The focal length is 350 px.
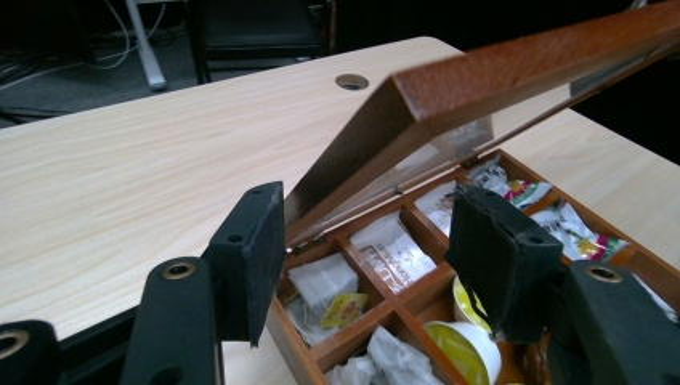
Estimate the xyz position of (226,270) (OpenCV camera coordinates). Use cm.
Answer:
(-2.3, 1.6, 7.2)

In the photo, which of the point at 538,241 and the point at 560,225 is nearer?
the point at 538,241

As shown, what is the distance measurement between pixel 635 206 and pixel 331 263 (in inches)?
13.92

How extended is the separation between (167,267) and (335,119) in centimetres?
38.4

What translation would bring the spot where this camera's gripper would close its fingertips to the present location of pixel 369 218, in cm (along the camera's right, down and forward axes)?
(1.3, 1.2, 14.7)

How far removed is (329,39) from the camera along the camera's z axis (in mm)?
1212

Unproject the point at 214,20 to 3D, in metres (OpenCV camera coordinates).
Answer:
(-0.417, -0.571, 1.145)

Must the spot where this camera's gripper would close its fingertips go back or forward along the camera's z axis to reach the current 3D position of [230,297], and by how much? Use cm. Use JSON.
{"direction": "back", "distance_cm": 4.0}

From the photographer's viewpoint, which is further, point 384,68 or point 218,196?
point 384,68

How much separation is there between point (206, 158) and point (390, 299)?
0.252 meters

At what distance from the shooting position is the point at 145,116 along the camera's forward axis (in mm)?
409

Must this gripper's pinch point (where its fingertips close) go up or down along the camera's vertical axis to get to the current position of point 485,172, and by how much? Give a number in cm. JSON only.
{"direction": "up", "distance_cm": 2.6}

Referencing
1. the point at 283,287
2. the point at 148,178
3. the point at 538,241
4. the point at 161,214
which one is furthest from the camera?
the point at 148,178

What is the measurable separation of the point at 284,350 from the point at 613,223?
13.67 inches

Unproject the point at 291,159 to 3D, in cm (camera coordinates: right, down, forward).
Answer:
(-5.3, -3.6, 37.7)

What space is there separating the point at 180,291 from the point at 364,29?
4.497ft

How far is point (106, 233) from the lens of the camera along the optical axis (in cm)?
29.1

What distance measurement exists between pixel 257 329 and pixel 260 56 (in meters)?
1.162

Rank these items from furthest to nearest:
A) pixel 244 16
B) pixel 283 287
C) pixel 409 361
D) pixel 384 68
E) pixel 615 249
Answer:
pixel 244 16 → pixel 384 68 → pixel 615 249 → pixel 283 287 → pixel 409 361

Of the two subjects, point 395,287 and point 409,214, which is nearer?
point 395,287

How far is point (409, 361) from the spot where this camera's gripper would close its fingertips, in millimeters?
123

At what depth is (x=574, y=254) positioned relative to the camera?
0.873 ft

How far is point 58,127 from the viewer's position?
1.246ft

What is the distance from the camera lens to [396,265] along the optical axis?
25.2 cm

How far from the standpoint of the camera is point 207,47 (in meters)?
1.049

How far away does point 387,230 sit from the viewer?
27.0cm

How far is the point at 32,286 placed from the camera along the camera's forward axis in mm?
253
